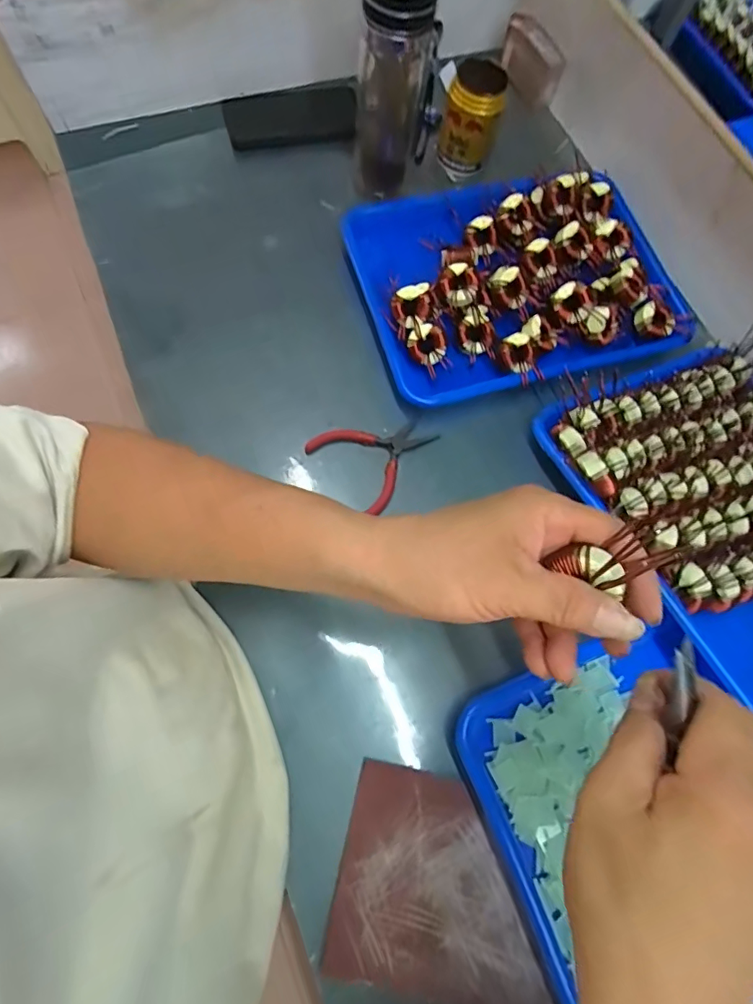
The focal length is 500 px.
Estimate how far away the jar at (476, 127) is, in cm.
57.3
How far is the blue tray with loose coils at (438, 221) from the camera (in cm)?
52.7
